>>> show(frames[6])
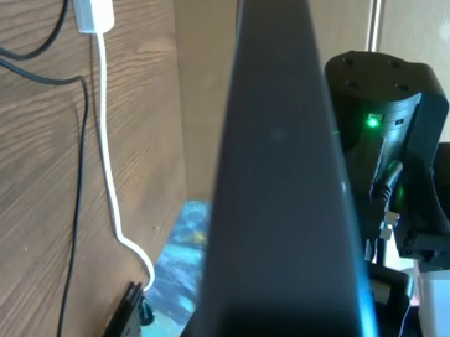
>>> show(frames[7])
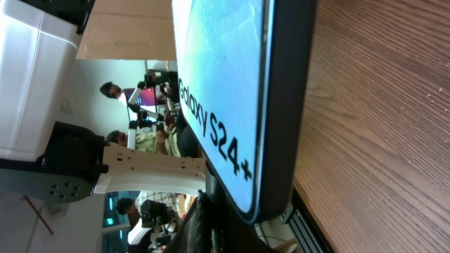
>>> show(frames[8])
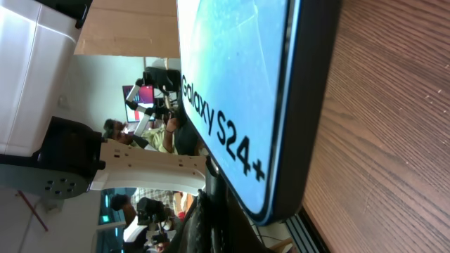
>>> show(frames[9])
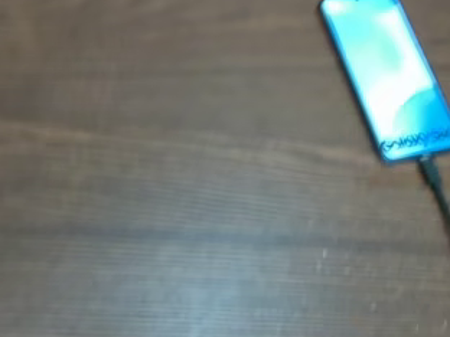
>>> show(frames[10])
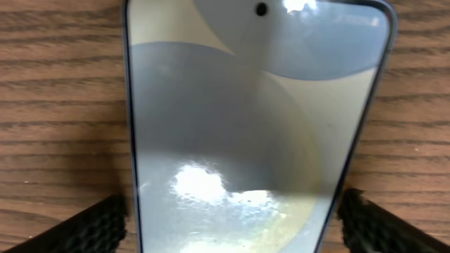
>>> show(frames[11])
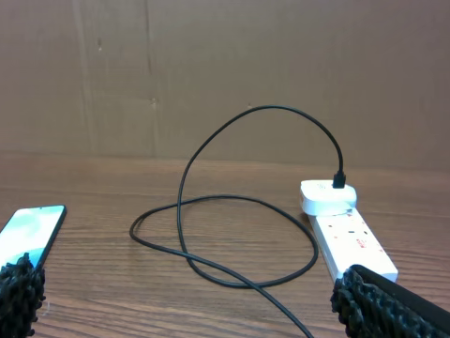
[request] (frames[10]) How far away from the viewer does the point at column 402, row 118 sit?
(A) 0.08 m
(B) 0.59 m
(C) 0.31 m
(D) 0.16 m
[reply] A
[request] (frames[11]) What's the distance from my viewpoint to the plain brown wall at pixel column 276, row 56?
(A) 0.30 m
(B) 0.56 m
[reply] B
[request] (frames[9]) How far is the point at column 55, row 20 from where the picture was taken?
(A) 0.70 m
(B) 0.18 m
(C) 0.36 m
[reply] C
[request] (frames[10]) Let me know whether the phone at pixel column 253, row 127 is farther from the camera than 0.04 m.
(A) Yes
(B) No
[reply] A
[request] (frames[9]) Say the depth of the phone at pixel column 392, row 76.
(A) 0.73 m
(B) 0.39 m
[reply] B
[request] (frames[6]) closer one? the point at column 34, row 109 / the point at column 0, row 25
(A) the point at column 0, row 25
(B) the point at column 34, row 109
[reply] A
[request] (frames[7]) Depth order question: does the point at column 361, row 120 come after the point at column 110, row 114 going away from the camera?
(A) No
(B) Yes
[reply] A
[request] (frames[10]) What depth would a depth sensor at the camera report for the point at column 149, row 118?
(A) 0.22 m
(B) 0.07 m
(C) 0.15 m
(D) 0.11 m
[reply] B
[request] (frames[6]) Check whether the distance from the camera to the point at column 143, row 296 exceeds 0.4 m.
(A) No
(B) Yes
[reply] B
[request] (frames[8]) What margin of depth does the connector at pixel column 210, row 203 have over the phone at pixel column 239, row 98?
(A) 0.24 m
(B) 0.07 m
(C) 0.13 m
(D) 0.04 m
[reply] D
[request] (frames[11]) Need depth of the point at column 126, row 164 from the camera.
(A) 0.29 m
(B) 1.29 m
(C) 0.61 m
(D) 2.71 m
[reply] C
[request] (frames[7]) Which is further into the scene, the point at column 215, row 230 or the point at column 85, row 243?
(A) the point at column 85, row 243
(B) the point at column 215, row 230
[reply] A
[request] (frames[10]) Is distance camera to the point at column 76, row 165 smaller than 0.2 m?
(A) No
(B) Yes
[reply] B
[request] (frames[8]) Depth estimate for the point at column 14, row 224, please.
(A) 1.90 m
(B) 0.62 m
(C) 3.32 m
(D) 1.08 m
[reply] C
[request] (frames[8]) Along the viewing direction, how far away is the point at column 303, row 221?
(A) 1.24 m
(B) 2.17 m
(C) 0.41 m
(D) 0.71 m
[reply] C
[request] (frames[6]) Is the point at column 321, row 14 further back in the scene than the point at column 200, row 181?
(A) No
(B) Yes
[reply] A
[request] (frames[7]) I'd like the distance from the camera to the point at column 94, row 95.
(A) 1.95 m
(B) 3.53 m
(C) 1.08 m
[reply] B
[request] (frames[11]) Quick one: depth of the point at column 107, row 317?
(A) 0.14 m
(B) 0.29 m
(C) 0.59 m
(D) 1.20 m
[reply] B
